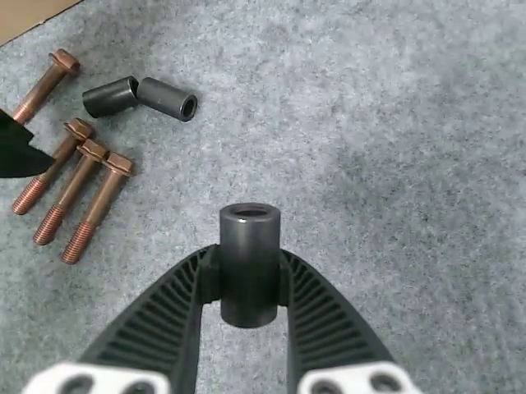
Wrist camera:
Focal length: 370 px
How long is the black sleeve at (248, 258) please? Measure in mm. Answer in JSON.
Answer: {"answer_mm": 41}
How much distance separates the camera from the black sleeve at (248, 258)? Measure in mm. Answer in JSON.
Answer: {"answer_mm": 115}
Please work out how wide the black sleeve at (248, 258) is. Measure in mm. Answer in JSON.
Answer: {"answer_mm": 19}
